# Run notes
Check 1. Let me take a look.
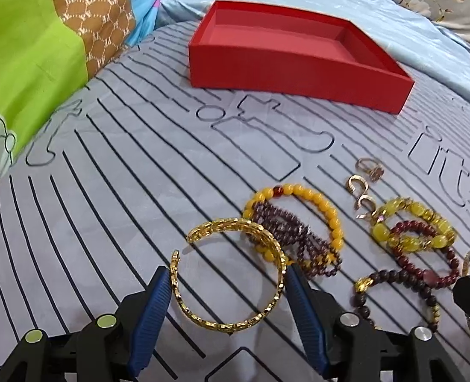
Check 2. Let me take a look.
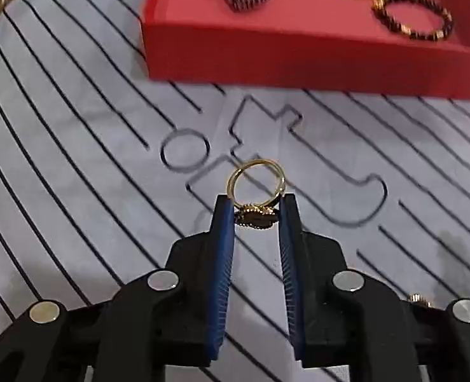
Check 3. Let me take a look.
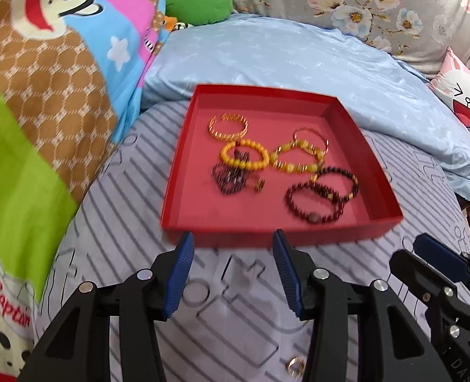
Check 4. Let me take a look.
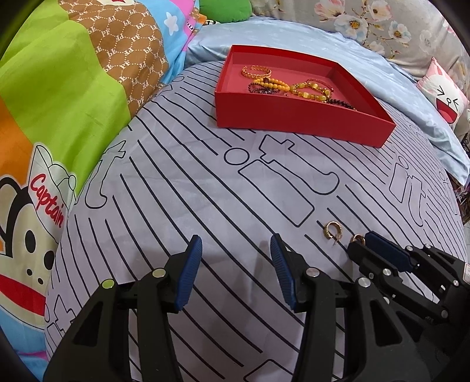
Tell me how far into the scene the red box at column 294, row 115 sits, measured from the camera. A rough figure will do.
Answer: ~18 cm
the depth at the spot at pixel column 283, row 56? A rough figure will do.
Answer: ~30 cm
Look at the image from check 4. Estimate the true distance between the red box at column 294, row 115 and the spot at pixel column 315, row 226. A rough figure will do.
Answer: ~12 cm
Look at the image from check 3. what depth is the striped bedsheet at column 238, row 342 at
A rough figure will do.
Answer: ~15 cm
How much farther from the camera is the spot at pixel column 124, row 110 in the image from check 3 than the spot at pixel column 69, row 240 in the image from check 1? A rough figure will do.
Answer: 17 cm
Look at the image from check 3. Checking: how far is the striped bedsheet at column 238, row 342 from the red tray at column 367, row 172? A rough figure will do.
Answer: ~25 cm
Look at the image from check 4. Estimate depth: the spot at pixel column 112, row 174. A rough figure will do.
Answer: ~17 cm
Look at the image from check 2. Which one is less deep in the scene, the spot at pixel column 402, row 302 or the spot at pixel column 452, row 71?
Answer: The spot at pixel column 402, row 302
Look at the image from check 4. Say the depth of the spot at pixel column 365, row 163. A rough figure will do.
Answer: ~18 cm
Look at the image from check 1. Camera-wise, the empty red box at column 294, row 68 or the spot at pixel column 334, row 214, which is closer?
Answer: The spot at pixel column 334, row 214
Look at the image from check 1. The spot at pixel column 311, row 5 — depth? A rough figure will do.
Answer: ~45 cm
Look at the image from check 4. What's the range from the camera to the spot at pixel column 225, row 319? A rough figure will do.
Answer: ~11 cm
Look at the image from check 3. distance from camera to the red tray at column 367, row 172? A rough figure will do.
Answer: ~24 cm
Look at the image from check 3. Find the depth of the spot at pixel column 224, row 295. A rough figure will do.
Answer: ~17 cm
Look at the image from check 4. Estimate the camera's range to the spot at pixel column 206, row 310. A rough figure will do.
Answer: ~11 cm
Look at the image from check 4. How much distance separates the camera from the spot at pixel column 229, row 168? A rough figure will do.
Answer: ~17 cm
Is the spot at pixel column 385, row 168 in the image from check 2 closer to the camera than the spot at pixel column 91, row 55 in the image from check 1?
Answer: Yes
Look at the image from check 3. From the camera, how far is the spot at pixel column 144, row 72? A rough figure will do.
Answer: ~33 cm
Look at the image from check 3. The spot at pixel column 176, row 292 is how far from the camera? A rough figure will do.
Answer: ~8 cm
